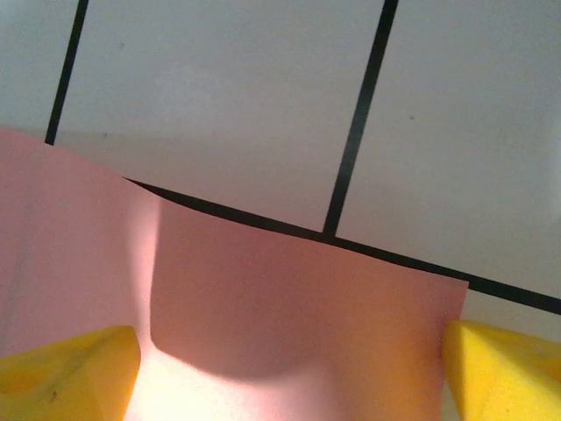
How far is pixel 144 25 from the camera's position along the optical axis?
4.40 inches

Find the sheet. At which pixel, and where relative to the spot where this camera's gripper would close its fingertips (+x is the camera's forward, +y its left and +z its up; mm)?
(289, 289), offset (9, -1, 12)

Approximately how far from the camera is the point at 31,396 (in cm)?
6.0

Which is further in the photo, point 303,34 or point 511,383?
point 303,34

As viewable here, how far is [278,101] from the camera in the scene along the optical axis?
0.339ft

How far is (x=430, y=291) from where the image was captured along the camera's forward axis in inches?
3.74

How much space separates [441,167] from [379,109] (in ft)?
0.078

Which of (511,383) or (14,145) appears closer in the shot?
(511,383)

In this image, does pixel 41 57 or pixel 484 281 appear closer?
pixel 484 281

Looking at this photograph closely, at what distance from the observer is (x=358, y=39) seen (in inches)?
3.90

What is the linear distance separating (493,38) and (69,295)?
151mm

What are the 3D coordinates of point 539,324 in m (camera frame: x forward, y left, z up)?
(0.090, -0.068, -0.029)

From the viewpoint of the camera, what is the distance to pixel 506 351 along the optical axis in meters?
0.071

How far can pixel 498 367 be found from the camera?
6.9 cm

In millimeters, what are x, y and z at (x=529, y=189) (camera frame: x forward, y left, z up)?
(91, -66, 6)

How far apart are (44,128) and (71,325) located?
68 mm

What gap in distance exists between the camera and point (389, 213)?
0.319 feet
